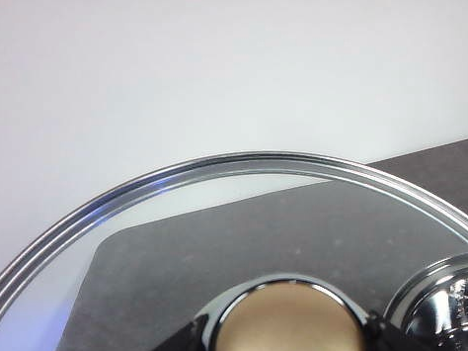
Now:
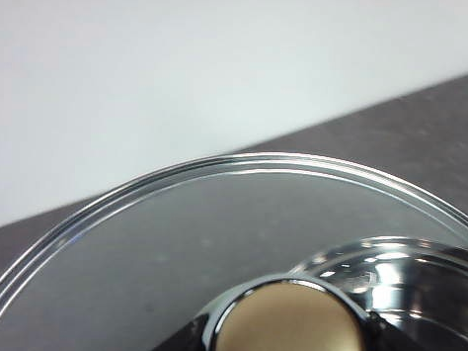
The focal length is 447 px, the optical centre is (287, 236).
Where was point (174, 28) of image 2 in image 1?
[331, 50]
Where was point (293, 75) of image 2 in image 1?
[434, 95]
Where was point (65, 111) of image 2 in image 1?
[231, 117]
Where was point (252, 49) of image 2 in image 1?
[398, 70]
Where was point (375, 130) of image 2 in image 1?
out of view
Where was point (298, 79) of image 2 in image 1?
[438, 99]
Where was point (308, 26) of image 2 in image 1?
[455, 50]
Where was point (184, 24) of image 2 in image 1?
[340, 46]
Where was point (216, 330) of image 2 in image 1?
moved
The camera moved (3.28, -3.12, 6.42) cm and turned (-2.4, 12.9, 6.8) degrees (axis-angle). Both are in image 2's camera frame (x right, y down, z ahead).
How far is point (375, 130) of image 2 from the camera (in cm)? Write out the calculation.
In image 1: out of view, so can't triangulate
Depth by eye ≈ 78.6 cm
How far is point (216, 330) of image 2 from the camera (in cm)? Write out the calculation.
In image 1: it moved, so can't triangulate
Depth by eye ≈ 10.9 cm
